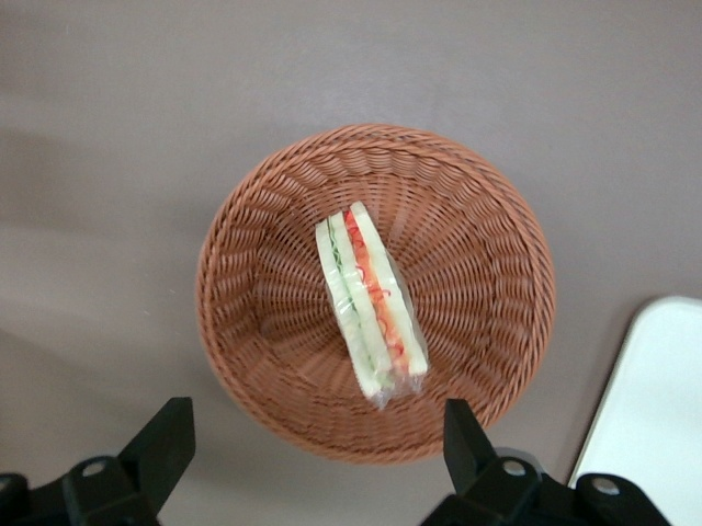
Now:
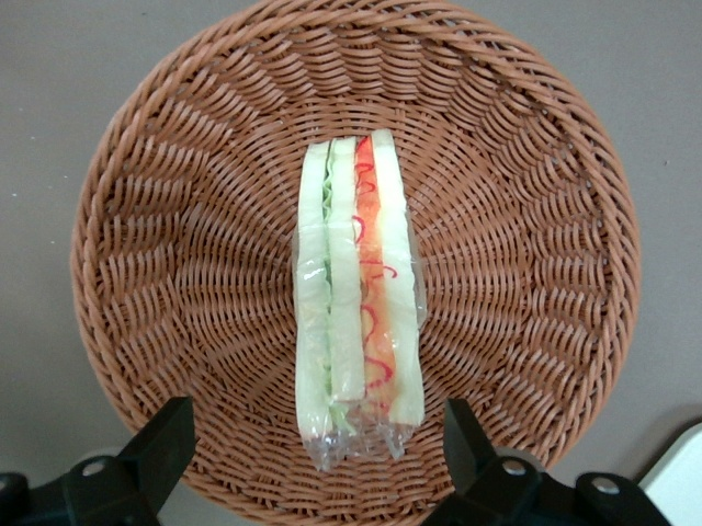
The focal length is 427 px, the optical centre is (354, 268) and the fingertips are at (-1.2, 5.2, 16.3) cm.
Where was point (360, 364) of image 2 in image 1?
[385, 351]
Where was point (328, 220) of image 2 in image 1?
[343, 273]
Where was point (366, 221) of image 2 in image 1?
[364, 267]
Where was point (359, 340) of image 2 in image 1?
[380, 338]
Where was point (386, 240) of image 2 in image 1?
[379, 274]
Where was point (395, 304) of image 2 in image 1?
[394, 311]
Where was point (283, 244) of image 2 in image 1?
[317, 271]
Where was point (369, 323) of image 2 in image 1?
[383, 327]
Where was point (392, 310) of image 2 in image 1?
[393, 315]
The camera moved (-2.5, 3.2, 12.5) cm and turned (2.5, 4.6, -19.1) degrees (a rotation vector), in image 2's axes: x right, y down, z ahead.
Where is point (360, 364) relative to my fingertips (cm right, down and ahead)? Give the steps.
Match in image 1: (385, 351)
Lens distortion: small
Corrected for the turn = (385, 351) rotated by (-2.5, -4.6, 19.1) degrees = (319, 370)
Parallax in x = 319 - 360 = -41 px
Pixels from centre = 319 - 354 = -35 px
Depth = (focal length · move right - pixels from centre · move ahead) / parallax = (427 · (-2.5) - (-35) · 12.5) / (-41) = (-1067.5 - (-437.5)) / (-41) = -630 / (-41) = 15.4 cm
Right of the camera = (x - centre x) · depth / focal length = (360 - 354) · 15.4 / 427 = 0.2 cm
Down from the camera = (y - centre y) · depth / focal length = (364 - 268) · 15.4 / 427 = 3.5 cm
From the fingertips = (right, down, depth) - fingertips = (0.2, 3.5, 15.4) - (-1.2, 5.2, 16.3) = (1.4, -1.7, -0.9) cm
Would the fingertips close on that exact spot? no
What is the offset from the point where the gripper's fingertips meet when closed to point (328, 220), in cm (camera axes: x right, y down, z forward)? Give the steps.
Match in image 1: (343, 273)
Lens distortion: small
Corrected for the turn = (343, 273) rotated by (-2.5, -4.6, 19.1) degrees = (305, 282)
Parallax in y = 282 - 220 = 62 px
Pixels from centre = 282 - 268 = 14 px
Depth = (focal length · move down - pixels from centre · move ahead) / parallax = (427 · 3.2 - 14 · 12.5) / 62 = (1366.4 - 175) / 62 = 1191.4 / 62 = 19.2 cm
Right of the camera = (x - centre x) · depth / focal length = (328 - 354) · 19.2 / 427 = -1.2 cm
Down from the camera = (y - centre y) · depth / focal length = (220 - 268) · 19.2 / 427 = -2.2 cm
From the fingertips = (right, down, depth) - fingertips = (-1.2, -2.2, 19.2) - (-1.2, 5.2, 16.3) = (0.0, -7.4, 2.9) cm
Would the fingertips close on that exact spot? no
